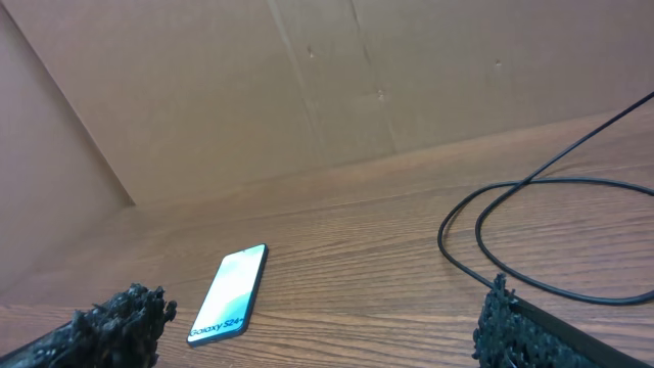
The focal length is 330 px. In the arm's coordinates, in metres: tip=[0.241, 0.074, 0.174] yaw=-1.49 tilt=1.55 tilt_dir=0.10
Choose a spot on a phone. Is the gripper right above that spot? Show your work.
Phone: pixel (221, 322)
Where the gripper would land: below the picture
Error right in the picture ≈ -0.198 m
Error up in the picture ≈ 0.202 m
Picture right, in the arm's axes = (cos(yaw), sin(yaw)) = (cos(-1.49), sin(-1.49)) = (0.081, -0.997)
Picture up, in the arm's axes = (-sin(yaw), cos(yaw)) = (0.997, 0.081)
Move = error right × picture right + error up × picture up = -0.198 × (0.081, -0.997) + 0.202 × (0.997, 0.081) = (0.185, 0.214) m
Target = tip + move = (0.241, 0.074) + (0.185, 0.214) = (0.426, 0.288) m
Distance to move = √(0.185² + 0.214²) = 0.283 m
Lined up (within 0.02 m)? 0.283 ≥ 0.02, so no
